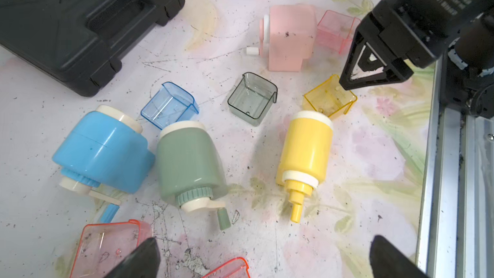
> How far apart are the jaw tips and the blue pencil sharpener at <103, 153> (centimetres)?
19.3
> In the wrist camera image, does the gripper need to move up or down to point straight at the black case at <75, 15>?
up
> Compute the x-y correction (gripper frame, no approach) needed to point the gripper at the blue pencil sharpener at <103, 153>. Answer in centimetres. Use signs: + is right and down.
(-15.4, 2.8)
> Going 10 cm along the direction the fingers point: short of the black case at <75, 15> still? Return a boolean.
true
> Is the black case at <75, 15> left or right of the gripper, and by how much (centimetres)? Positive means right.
-26.2
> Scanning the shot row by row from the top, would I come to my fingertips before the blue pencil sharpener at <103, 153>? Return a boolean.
false
